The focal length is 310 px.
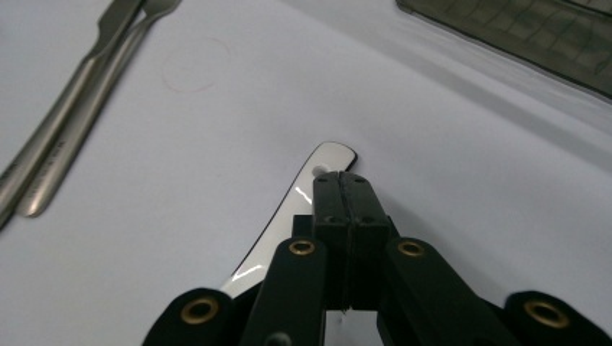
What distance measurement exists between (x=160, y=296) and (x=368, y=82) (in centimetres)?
12.9

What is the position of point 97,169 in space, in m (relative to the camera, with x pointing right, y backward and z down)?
(-0.100, -0.150, -0.002)

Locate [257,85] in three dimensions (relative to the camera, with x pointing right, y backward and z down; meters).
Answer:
(-0.024, -0.158, -0.045)

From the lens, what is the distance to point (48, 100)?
0.174 m

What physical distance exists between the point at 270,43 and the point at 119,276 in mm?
133

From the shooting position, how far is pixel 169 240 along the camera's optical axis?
0.426 ft

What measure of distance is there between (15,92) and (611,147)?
29.5cm

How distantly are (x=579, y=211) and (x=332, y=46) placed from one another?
12.7cm

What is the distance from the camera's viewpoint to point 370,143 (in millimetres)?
136

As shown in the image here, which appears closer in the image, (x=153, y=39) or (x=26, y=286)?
(x=26, y=286)

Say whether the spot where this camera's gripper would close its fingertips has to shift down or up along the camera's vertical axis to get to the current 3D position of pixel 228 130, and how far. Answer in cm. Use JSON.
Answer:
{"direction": "up", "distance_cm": 2.9}

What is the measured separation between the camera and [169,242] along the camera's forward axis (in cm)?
12.9

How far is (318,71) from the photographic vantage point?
0.157 meters

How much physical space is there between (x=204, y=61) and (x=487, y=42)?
0.143 meters

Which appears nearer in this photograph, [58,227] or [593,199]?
[593,199]

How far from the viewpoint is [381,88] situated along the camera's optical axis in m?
0.148

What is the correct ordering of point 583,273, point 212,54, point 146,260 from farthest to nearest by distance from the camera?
point 212,54 → point 146,260 → point 583,273

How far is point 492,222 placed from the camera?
11.6 cm

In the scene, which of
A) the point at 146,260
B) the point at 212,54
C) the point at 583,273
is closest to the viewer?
the point at 583,273

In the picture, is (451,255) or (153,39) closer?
(451,255)

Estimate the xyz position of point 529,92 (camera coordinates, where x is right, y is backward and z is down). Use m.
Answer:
(0.099, -0.137, -0.036)

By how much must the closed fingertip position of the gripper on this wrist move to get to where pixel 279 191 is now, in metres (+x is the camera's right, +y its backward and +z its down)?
(-0.020, -0.020, -0.001)

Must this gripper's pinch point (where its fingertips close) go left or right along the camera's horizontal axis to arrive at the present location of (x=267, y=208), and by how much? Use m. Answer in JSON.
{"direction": "left", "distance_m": 0.024}

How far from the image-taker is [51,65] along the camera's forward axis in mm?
186

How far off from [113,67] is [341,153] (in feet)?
0.457

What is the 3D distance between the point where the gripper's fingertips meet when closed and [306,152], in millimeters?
33

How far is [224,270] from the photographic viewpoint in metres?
0.122
